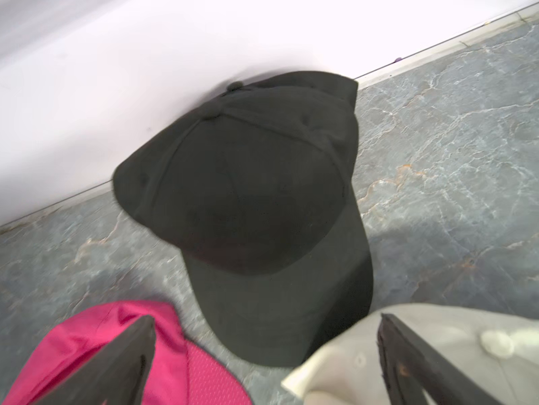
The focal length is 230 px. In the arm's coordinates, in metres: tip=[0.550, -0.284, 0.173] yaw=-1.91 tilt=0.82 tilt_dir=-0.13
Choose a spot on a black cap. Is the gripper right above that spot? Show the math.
Black cap: at (237, 183)
Spot straight below the gripper: (291, 303)
Gap right in the image ≈ -0.022 m
Gap up in the image ≈ 0.074 m
Image right, in the arm's axes = (cos(yaw), sin(yaw)) = (cos(-1.91), sin(-1.91)) = (-0.333, -0.943)
Image up, in the arm's axes = (-sin(yaw), cos(yaw)) = (0.943, -0.333)
Move = gap right × image right + gap up × image up = -0.022 × (-0.333, -0.943) + 0.074 × (0.943, -0.333) = (0.077, -0.004) m
Goal = tip + move = (0.550, -0.284) + (0.077, -0.004) = (0.627, -0.288) m
Length of the move = √(0.077² + (-0.004)²) = 0.077 m
Lined up (within 0.02 m)? 0.077 ≥ 0.02, so no
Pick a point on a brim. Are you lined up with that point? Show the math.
Brim: at (275, 315)
Spot straight below the gripper: (291, 303)
Gap right in the image ≈ -0.016 m
Gap up in the image ≈ -0.010 m
Image right, in the arm's axes = (cos(yaw), sin(yaw)) = (cos(-1.91), sin(-1.91)) = (-0.333, -0.943)
Image up, in the arm's axes = (-sin(yaw), cos(yaw)) = (0.943, -0.333)
Move = gap right × image right + gap up × image up = -0.016 × (-0.333, -0.943) + (-0.010) × (0.943, -0.333) = (-0.004, 0.018) m
Goal = tip + move = (0.550, -0.284) + (-0.004, 0.018) = (0.546, -0.266) m
Length of the move = √((-0.004)² + 0.018²) = 0.018 m
Lined up (within 0.02 m)? 0.018 < 0.02, so yes
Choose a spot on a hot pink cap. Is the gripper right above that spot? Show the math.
Hot pink cap: at (188, 377)
Spot straight below the gripper: (291, 303)
Gap right in the image ≈ -0.112 m
Gap up in the image ≈ -0.069 m
Image right, in the arm's axes = (cos(yaw), sin(yaw)) = (cos(-1.91), sin(-1.91)) = (-0.333, -0.943)
Image up, in the arm's axes = (-sin(yaw), cos(yaw)) = (0.943, -0.333)
Move = gap right × image right + gap up × image up = -0.112 × (-0.333, -0.943) + (-0.069) × (0.943, -0.333) = (-0.028, 0.129) m
Goal = tip + move = (0.550, -0.284) + (-0.028, 0.129) = (0.522, -0.155) m
Length of the move = √((-0.028)² + 0.129²) = 0.132 m
Lined up (within 0.02 m)? 0.132 ≥ 0.02, so no
